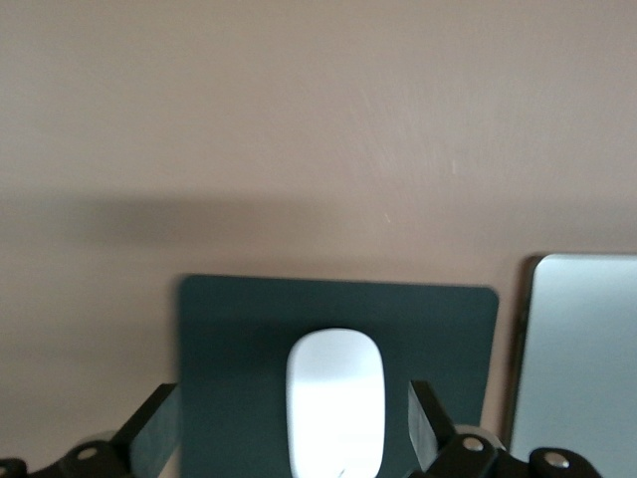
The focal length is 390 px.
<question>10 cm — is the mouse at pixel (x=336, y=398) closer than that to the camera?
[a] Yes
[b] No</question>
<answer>b</answer>
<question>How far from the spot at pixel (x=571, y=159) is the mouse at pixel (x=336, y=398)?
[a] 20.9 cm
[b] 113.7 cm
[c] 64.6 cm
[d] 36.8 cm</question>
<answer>a</answer>
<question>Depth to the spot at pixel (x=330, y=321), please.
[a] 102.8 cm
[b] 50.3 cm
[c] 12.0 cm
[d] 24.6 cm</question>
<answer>d</answer>
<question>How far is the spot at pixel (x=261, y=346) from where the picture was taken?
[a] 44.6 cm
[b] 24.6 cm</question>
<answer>b</answer>
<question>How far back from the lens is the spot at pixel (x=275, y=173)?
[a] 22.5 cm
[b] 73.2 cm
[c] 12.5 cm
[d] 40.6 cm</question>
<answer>a</answer>
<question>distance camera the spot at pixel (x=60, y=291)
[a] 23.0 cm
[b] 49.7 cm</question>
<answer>a</answer>
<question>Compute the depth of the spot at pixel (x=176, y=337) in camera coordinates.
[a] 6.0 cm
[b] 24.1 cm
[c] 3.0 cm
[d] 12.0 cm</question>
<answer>b</answer>
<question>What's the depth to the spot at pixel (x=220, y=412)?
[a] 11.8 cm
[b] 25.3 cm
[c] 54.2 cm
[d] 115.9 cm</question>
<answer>b</answer>
